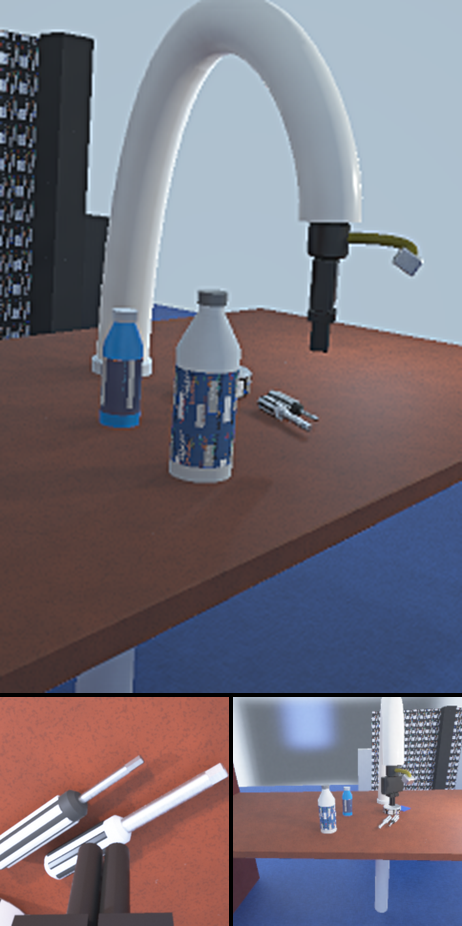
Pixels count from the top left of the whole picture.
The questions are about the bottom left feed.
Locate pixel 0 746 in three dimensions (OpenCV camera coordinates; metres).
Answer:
(-0.065, -0.037, 0.222)

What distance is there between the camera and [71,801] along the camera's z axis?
0.719 feet

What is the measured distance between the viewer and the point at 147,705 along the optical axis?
204mm

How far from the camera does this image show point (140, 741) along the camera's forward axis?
0.21 m

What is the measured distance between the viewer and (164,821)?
0.24 m

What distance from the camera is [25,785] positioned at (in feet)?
0.77

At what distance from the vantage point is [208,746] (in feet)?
0.70

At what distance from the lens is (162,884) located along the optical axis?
0.27m

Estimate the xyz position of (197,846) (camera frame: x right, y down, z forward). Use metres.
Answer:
(0.055, 0.023, 0.249)

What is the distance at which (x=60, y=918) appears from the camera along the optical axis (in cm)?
9.7

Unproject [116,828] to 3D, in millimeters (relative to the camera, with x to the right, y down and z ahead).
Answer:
(1, 10, 226)

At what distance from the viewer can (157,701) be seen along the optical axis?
0.666 ft
